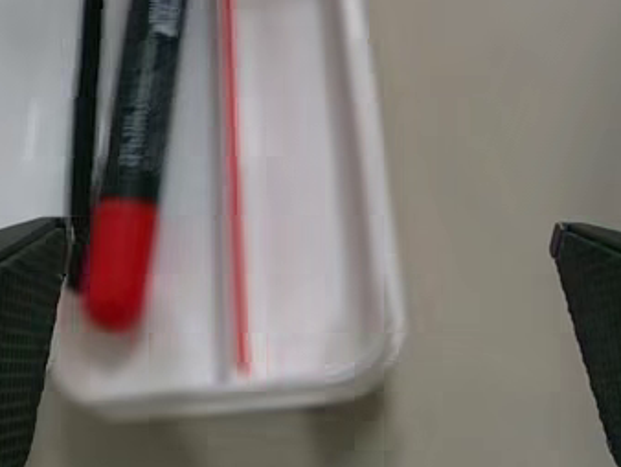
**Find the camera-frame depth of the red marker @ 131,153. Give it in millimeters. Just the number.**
170

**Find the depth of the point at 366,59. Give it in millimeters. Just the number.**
182

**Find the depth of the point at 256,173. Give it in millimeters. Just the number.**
182

